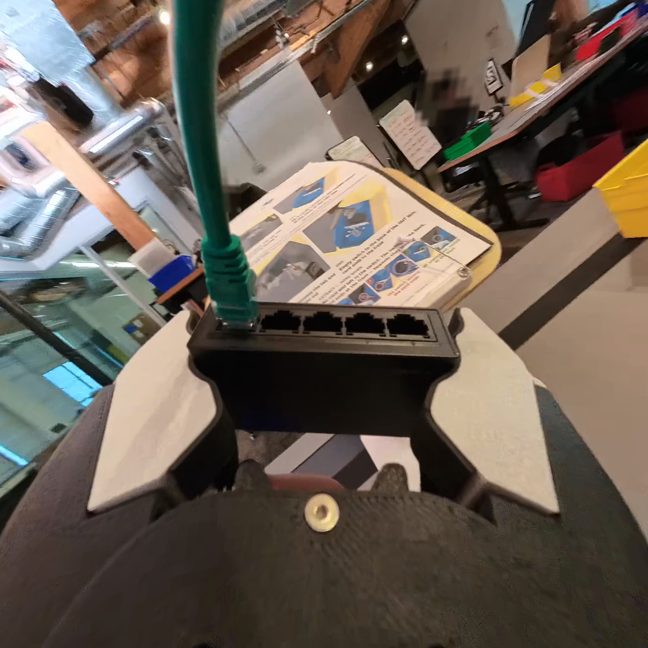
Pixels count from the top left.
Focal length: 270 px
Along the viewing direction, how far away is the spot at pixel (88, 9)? approximately 1.95 metres
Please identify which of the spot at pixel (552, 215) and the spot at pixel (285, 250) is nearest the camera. the spot at pixel (285, 250)
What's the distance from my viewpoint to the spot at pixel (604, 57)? approximately 1.76 metres
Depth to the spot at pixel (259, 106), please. approximately 3.95 metres
